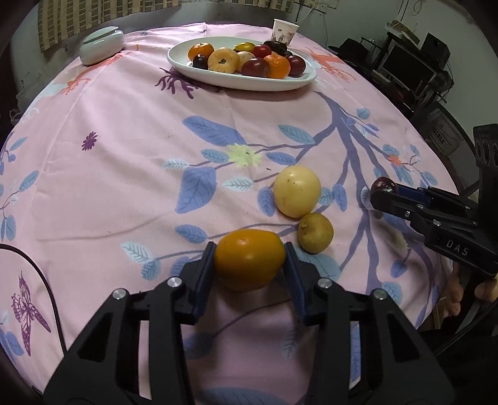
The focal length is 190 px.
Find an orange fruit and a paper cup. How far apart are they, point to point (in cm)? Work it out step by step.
Orange fruit: at (249, 258), depth: about 9.5 cm
Paper cup: at (284, 35), depth: about 37.4 cm
Gap across the image: about 47.8 cm
Depth gap = 37.4 - 9.5 = 27.9 cm
Distance = sqrt(gap across the image^2 + depth gap^2) = sqrt(47.8^2 + 27.9^2) = 55.3 cm
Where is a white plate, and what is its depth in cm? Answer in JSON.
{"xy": [177, 55], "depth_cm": 24.2}
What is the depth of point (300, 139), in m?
0.201
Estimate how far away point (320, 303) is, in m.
0.068
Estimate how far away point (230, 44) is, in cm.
31.3
